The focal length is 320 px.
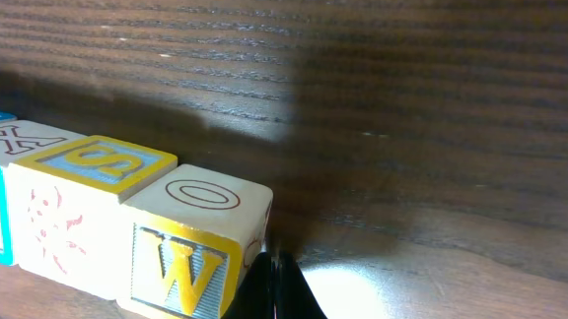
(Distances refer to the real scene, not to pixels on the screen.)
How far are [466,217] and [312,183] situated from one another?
41mm

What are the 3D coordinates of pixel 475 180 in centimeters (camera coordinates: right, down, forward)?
(4.8, 0.5, 8.2)

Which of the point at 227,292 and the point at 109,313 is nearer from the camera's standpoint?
the point at 227,292

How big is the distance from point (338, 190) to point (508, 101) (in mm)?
45

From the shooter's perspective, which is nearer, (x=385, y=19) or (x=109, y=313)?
(x=385, y=19)

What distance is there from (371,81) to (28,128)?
0.10 metres

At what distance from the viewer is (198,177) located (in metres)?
0.09

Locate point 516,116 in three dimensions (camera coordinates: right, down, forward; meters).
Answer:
(0.054, -0.010, 0.076)

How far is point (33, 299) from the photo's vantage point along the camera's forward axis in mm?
129

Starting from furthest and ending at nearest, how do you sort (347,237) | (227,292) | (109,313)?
(109,313), (347,237), (227,292)

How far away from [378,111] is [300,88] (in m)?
0.02

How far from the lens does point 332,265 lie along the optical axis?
0.10 metres

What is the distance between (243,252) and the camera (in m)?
0.07

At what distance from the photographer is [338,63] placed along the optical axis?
0.262ft

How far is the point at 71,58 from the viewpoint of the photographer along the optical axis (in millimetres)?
93

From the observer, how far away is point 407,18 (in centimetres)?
7.4

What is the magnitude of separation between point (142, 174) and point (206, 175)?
1.8 centimetres

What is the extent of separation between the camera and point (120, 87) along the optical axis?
9.3 cm

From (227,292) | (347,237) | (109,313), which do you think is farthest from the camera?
(109,313)

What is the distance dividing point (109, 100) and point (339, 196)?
0.243 feet

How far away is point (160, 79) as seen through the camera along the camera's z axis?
0.09 m

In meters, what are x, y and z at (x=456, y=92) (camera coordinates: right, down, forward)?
(0.040, -0.016, 0.077)
